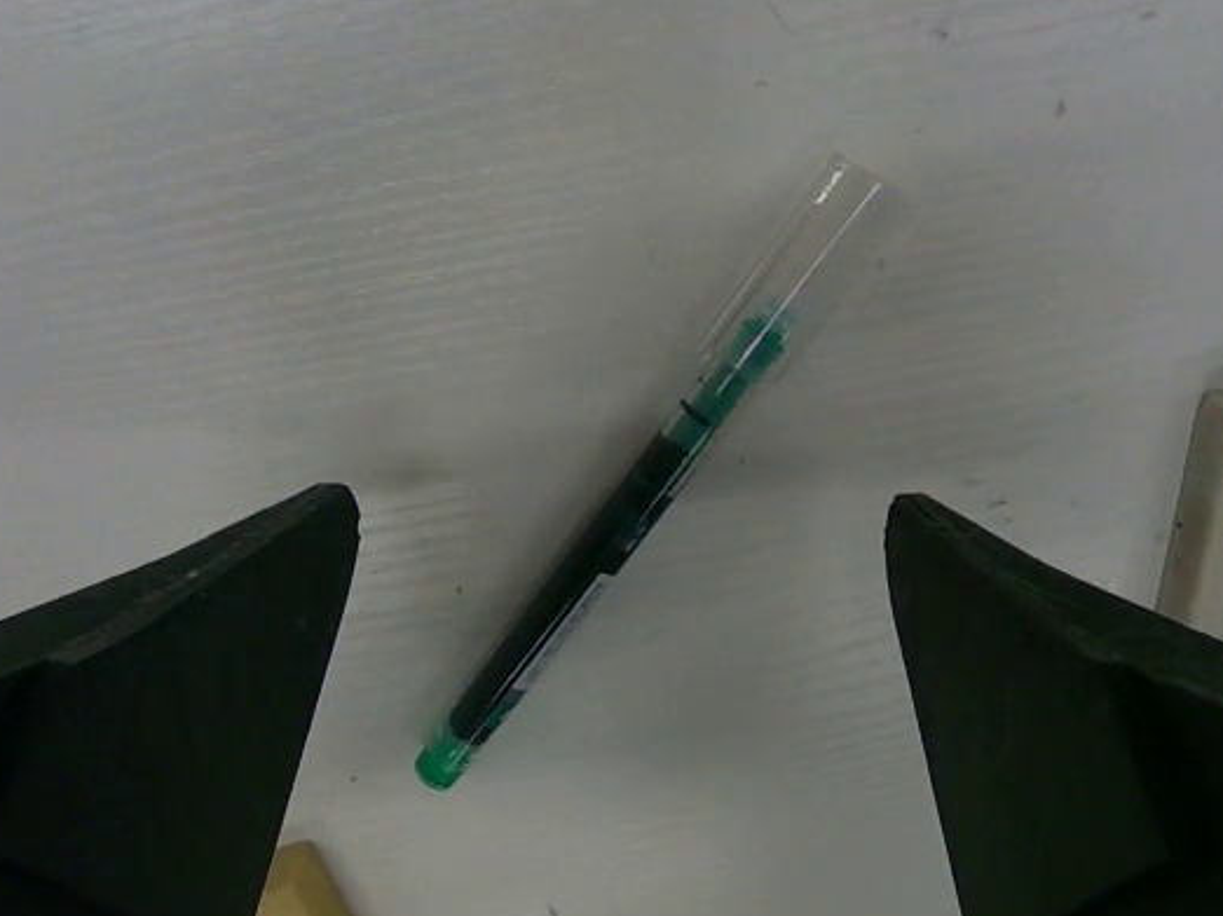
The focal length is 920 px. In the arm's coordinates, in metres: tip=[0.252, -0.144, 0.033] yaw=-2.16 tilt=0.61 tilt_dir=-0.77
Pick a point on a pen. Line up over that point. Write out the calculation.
Pen: pixel (760, 324)
Going straight down, the gripper lands at: (608, 470)
Gap right in the image ≈ 0.026 m
Gap up in the image ≈ 0.028 m
Image right, in the arm's axes = (cos(yaw), sin(yaw)) = (cos(-2.16), sin(-2.16)) = (-0.556, -0.831)
Image up, in the arm's axes = (-sin(yaw), cos(yaw)) = (0.831, -0.556)
Move = gap right * image right + gap up * image up = 0.026 * (-0.556, -0.831) + 0.028 * (0.831, -0.556) = (0.009, -0.037) m
Target = tip + move = (0.252, -0.144) + (0.009, -0.037) = (0.261, -0.181) m
Distance to move = sqrt(0.009^2 + (-0.037)^2) = 0.038 m
Lined up before moving (within 0.02 m)? 0.038 >= 0.02, so no
